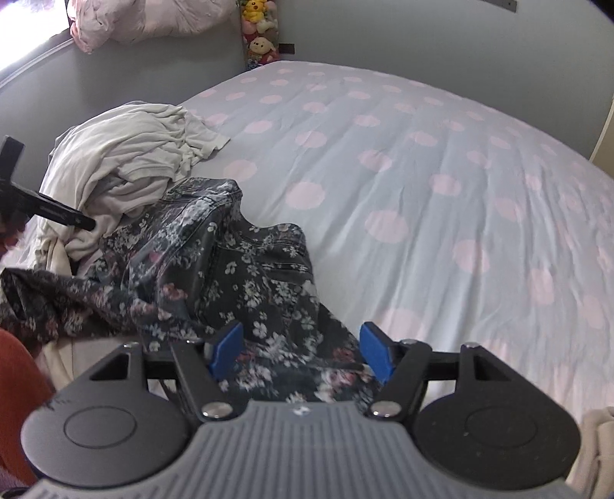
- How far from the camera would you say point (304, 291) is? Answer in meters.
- ~0.359 meters
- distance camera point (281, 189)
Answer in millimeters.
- ~516 millimeters
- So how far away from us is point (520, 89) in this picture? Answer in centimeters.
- ~108.2 centimeters
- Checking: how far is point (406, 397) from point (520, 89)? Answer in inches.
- ~73.7 inches
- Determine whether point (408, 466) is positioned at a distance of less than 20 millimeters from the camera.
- No
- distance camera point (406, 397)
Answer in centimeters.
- ~6.1 centimeters
